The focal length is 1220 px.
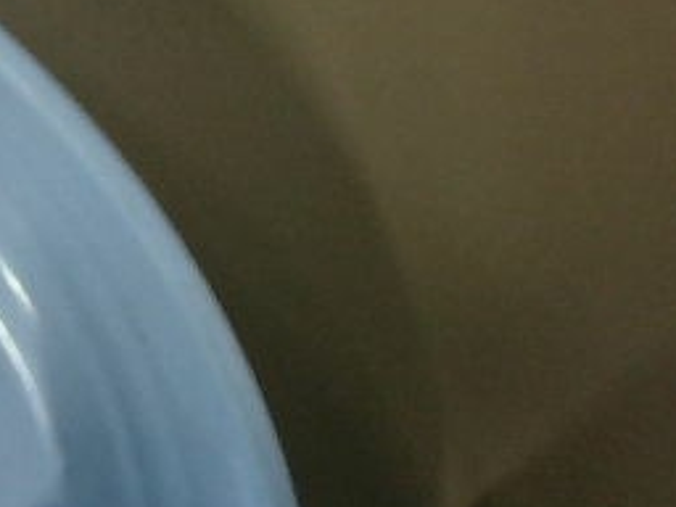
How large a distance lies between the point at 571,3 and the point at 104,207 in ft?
0.19

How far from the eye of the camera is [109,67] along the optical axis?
136 mm

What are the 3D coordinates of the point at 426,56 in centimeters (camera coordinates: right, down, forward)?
(1.0, -2.2, 13.9)

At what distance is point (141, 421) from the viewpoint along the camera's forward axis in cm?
13.8

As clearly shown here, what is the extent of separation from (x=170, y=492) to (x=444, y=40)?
0.06m

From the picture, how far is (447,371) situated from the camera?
0.15m

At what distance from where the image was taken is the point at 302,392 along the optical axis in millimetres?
150

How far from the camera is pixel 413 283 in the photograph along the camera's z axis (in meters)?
0.15

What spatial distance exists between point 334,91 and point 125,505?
0.05 metres

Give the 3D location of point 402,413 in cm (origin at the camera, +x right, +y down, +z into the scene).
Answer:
(0.8, 1.9, 15.2)

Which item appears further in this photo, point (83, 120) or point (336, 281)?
point (336, 281)

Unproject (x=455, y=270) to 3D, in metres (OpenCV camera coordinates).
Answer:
(0.014, 0.002, 0.147)

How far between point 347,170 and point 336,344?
2.1 cm

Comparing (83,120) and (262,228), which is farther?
(262,228)

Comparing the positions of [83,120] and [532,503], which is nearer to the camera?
[83,120]

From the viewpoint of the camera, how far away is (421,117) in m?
0.14

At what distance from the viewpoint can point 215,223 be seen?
0.14 metres

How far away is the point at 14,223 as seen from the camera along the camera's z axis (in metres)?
0.13

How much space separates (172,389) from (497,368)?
0.04m

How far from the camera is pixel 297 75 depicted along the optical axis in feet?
0.45
